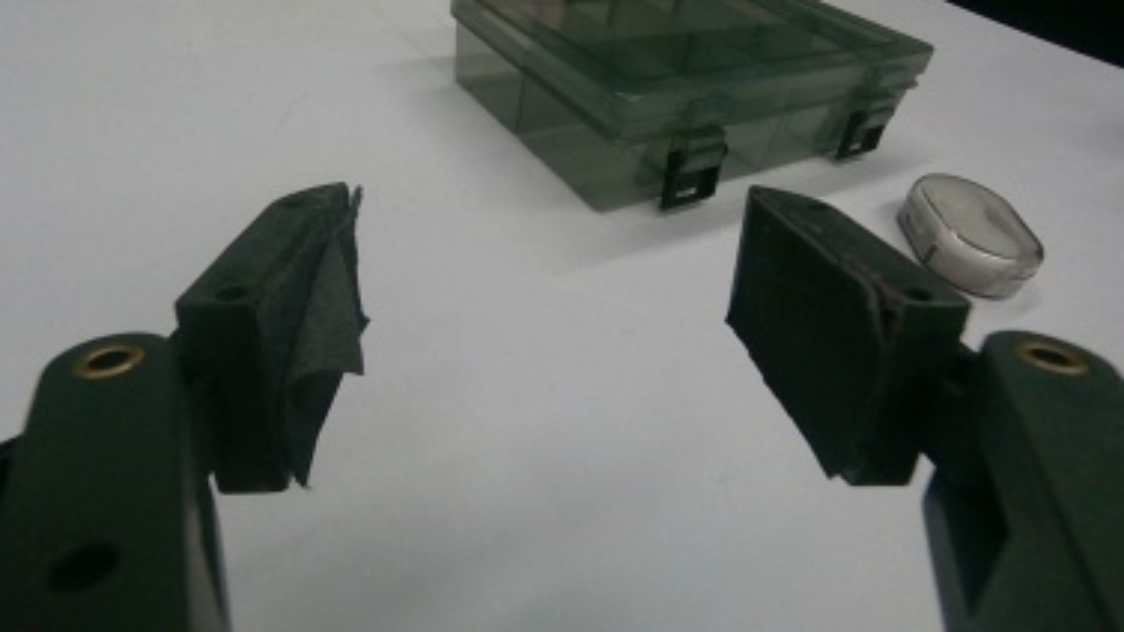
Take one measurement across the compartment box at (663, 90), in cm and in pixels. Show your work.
Physical size ≈ 21.4 cm
Endpoints: (471, 96), (913, 83)
Size in the image = √((913 - 471)² + (96 - 83)²) = 442 px
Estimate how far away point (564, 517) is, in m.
0.16
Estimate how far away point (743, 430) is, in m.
0.18
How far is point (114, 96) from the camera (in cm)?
27.3
